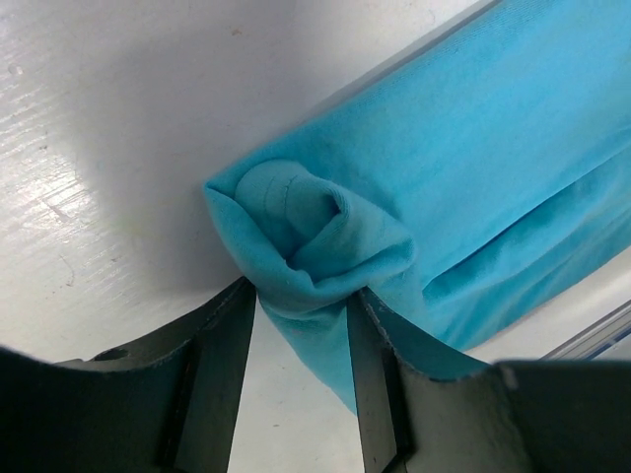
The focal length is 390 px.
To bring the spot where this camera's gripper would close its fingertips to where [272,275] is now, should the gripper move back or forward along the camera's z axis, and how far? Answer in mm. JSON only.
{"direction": "back", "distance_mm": 20}

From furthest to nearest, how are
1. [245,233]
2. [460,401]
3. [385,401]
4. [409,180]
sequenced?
1. [409,180]
2. [245,233]
3. [385,401]
4. [460,401]

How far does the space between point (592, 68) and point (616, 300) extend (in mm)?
279

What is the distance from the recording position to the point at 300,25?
10.3cm

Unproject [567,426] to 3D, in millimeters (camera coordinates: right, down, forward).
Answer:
(20, 15, 30)

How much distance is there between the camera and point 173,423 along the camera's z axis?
6.9cm

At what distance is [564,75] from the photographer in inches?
5.76

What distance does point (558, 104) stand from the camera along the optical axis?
6.09 inches

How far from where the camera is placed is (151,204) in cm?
11.6

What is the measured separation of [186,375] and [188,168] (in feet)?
0.206

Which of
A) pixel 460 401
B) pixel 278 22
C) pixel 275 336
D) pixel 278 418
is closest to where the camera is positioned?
pixel 460 401

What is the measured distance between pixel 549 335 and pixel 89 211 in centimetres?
35.5

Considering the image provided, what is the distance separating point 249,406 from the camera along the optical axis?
207mm

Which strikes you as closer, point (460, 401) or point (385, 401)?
point (460, 401)

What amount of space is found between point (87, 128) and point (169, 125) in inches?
0.78

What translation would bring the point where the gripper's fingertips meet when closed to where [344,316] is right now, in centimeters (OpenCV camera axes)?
(1.8, 1.3, 0.5)

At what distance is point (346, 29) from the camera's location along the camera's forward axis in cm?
10.8

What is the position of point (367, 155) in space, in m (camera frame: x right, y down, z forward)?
(0.018, -0.029, 0.134)

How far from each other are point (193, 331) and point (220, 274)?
55mm

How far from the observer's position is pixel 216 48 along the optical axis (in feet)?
0.323

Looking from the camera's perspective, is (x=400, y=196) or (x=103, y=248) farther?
(x=400, y=196)

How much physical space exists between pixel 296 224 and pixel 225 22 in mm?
62

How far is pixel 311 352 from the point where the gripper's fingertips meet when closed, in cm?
3.8

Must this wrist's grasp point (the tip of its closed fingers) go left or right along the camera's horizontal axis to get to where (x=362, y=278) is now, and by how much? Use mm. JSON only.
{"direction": "right", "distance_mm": 24}

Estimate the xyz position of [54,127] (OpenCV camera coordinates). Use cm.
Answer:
(-6.4, -2.8, 9.5)

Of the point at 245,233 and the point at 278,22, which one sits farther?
the point at 245,233

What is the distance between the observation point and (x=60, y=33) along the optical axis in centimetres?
8.5
